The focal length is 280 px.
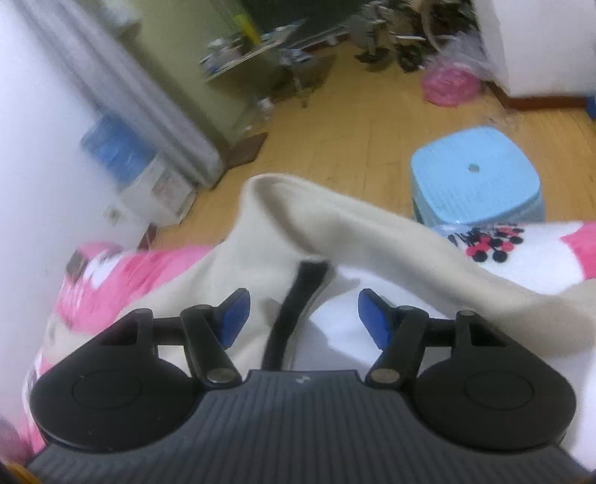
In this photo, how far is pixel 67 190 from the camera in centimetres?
115.4

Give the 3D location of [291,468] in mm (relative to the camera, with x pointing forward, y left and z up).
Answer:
(35, 2, -38)

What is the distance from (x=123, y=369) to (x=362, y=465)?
0.058 meters

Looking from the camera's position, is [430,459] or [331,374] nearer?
[430,459]

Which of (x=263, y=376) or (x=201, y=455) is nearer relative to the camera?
(x=201, y=455)

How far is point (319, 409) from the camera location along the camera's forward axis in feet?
0.160

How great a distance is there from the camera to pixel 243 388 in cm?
5.5

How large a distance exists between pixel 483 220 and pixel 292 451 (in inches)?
21.53

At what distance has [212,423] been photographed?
0.044 metres

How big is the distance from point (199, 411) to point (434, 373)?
5.4 cm

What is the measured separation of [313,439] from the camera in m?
0.041

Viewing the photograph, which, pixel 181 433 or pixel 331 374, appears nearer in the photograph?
pixel 181 433

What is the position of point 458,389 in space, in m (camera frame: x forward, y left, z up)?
(0.049, -0.035, -0.034)

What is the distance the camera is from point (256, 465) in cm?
3.5

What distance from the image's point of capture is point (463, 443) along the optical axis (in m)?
0.035

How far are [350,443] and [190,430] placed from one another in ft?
0.098

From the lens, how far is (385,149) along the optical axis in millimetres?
1108

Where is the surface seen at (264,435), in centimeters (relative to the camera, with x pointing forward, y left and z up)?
(4.2, 0.7, -3.6)

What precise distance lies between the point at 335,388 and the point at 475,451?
0.112ft

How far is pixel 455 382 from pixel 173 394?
0.064m

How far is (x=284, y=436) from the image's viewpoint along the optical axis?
0.042 metres
